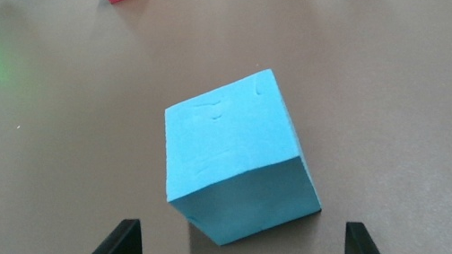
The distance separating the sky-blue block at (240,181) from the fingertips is 25 millimeters.
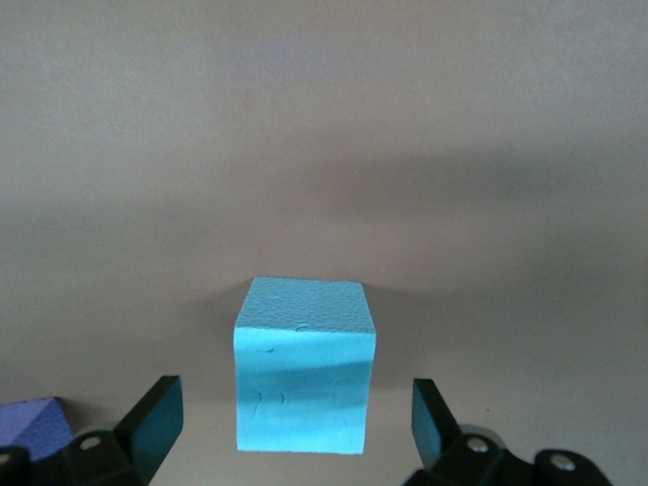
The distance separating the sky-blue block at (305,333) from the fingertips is 23 millimeters.
